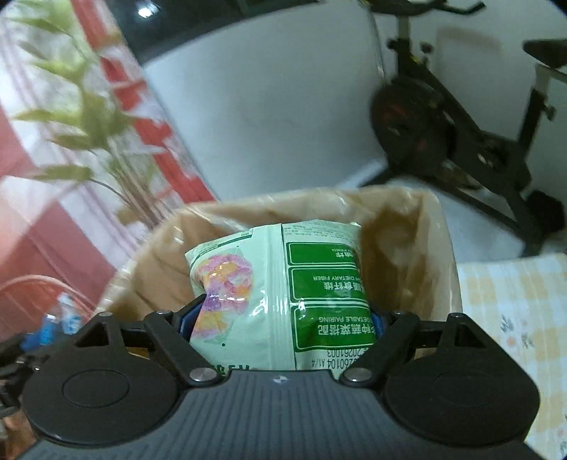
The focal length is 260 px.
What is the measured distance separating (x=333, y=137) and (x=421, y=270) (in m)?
1.26

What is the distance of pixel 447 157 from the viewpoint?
1001 millimetres

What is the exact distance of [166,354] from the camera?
64 millimetres

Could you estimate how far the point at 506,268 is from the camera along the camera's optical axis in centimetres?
31.6

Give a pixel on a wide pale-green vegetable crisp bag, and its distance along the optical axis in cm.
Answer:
[280,283], 10.6 cm

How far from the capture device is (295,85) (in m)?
1.07

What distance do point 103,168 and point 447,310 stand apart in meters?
0.68

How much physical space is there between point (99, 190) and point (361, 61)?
1.34m

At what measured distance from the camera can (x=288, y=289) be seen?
0.342ft

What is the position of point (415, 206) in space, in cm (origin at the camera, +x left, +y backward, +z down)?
(-10.5, -18.6, -2.2)

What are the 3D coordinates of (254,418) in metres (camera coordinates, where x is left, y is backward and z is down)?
(0.005, -0.042, 0.036)

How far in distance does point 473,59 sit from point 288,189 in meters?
1.13

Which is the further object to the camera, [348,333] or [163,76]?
[163,76]

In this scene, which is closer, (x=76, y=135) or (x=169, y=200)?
(x=76, y=135)

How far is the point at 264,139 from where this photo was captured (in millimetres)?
1131

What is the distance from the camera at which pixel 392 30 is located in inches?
39.72

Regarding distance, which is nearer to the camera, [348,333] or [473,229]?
[348,333]

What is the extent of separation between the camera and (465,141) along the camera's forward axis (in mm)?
801
